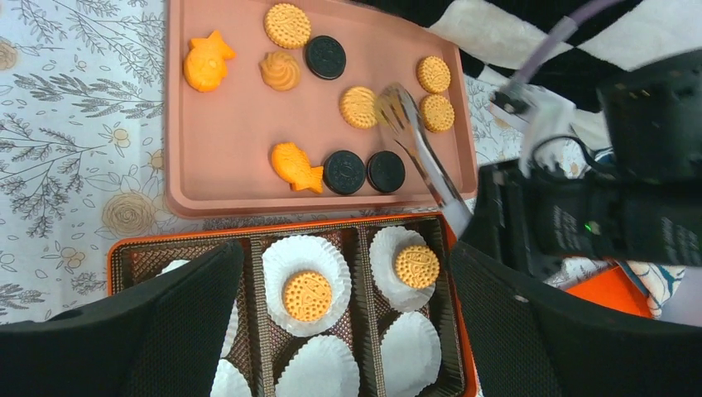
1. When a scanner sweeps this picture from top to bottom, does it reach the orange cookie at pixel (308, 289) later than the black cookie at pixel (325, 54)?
yes
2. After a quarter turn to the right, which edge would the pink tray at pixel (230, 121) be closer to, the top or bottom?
top
